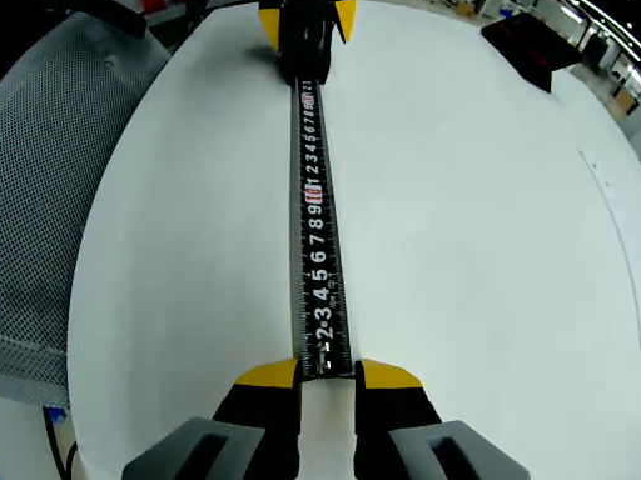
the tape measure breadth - 2.5 centimetres
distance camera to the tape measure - 11.9 centimetres
